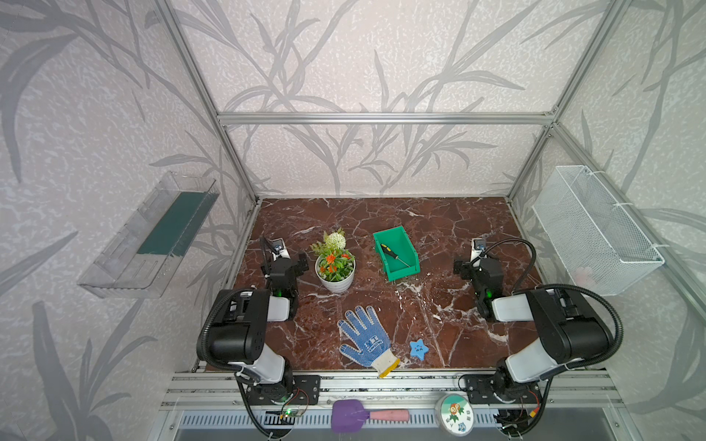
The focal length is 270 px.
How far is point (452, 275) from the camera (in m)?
0.99
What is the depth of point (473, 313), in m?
0.90
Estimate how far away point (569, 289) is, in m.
0.52
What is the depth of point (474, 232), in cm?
111.6
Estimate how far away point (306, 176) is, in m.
1.19
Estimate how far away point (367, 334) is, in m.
0.85
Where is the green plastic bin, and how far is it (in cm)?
(395, 250), 105.3 cm
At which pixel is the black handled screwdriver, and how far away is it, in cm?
(387, 250), 103.0 cm
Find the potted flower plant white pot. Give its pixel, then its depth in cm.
(334, 266), 82.4 cm
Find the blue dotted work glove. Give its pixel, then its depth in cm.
(374, 351), 81.8 cm
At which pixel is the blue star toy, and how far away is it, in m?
(419, 348), 0.811 m
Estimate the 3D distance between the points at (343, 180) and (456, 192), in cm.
53.2
